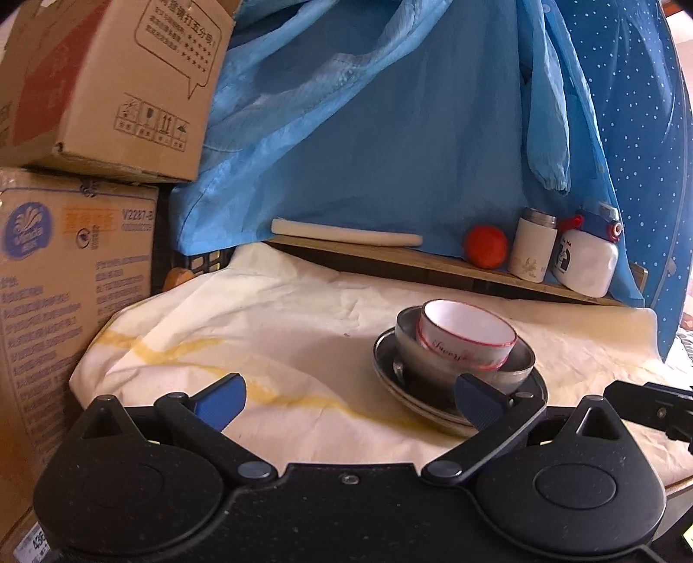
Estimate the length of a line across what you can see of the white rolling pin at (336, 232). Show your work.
Actual size ≈ 23.6 cm
Endpoints: (271, 225), (421, 243)
Size in pixels = √((421 - 271)² + (243 - 225)²) = 151 px
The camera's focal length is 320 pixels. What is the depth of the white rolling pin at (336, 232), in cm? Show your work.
Depth = focal length × actual size / size in pixels = 320 × 23.6 / 151 = 50.0 cm
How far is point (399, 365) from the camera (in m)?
0.255
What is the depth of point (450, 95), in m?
0.430
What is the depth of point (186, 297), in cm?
30.0
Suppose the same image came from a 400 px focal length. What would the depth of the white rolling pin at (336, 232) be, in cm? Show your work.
Depth = focal length × actual size / size in pixels = 400 × 23.6 / 151 = 62.5 cm
